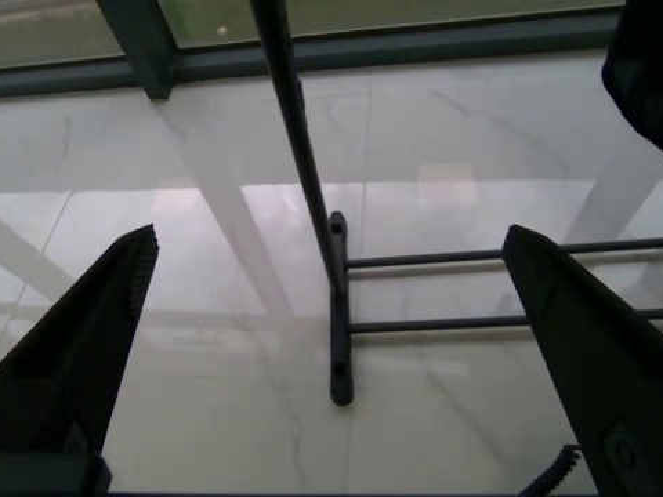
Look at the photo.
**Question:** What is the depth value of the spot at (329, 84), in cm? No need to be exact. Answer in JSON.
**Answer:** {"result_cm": 124}

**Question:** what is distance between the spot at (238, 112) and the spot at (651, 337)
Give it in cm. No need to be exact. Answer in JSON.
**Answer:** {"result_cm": 119}

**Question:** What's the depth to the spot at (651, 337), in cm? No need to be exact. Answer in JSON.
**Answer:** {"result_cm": 17}

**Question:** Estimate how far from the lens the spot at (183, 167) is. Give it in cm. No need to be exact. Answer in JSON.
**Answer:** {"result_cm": 113}

